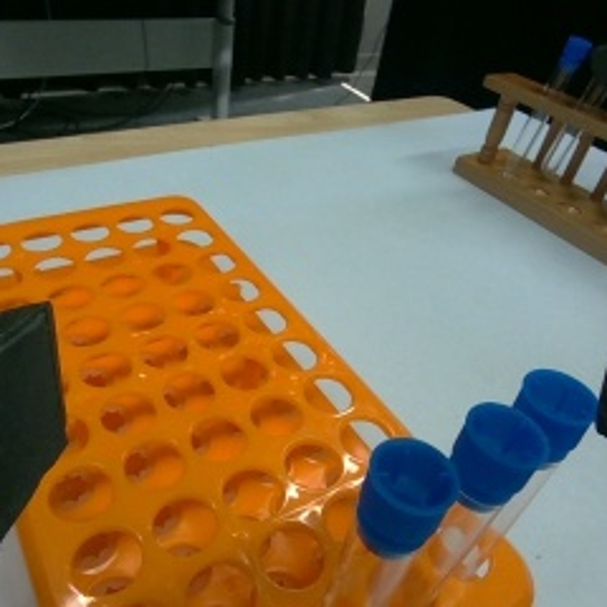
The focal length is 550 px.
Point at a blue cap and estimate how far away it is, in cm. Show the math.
Pixel: (410, 489)
Opposite edges: (368, 544), (432, 447)
Size in the image = √((432 − 368)² + (544 − 447)²) = 116 px
Physical size ≈ 2.1 cm
Depth = focal length × physical size ÷ size in the image = 550 × 2.1 ÷ 116 = 10.0 cm
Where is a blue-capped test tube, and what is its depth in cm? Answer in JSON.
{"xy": [577, 44], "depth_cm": 38.5}
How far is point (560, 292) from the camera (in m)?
0.36
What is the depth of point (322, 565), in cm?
15.3
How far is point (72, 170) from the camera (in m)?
0.41
